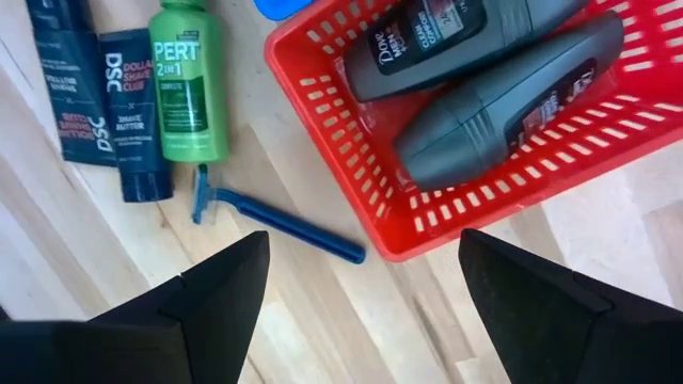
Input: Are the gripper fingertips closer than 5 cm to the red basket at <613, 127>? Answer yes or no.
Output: no
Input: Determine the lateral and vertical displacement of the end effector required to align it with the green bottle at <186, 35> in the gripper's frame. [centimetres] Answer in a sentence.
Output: To line the gripper up with the green bottle at <186, 35> in its own frame, it should move 8.9 cm left and 6.8 cm up.
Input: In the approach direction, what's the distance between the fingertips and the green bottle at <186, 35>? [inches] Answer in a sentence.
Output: The fingertips would draw level with the green bottle at <186, 35> after a forward move of 3.8 in.
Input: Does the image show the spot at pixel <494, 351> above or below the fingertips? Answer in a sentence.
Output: The spot at pixel <494, 351> appears below the fingertips in the image.
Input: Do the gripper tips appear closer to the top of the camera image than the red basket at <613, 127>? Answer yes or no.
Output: No.
